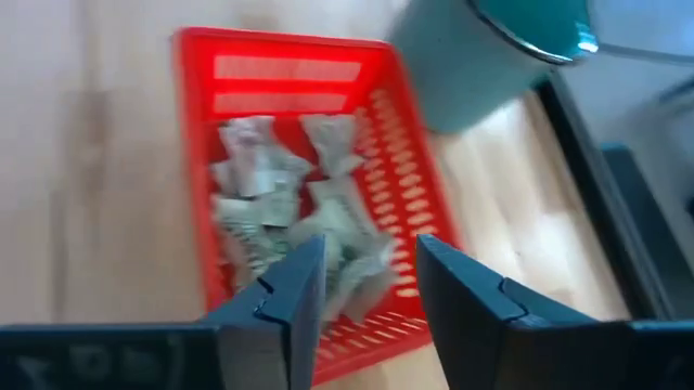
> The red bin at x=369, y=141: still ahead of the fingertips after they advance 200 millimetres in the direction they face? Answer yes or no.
no
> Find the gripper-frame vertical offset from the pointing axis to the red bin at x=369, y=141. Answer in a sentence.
In end-effector coordinates, the vertical delta from the gripper's pointing axis to the red bin at x=369, y=141 is 10 millimetres up.
